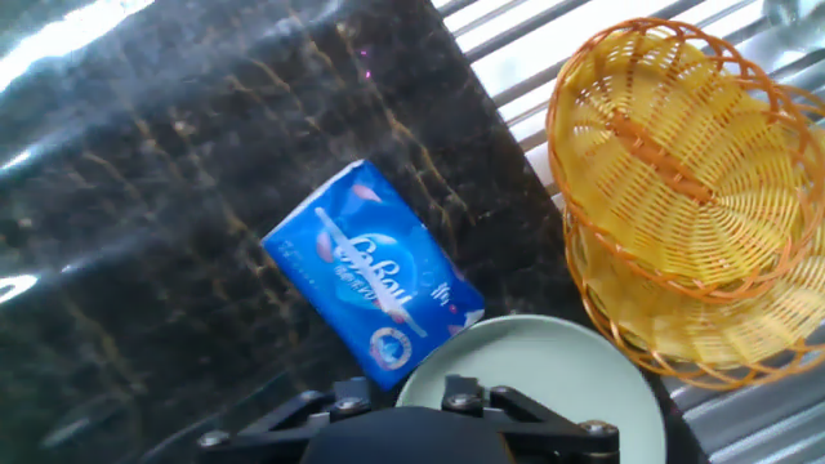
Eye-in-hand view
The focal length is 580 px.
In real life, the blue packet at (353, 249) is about 14 cm long.
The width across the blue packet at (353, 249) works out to 10 cm.
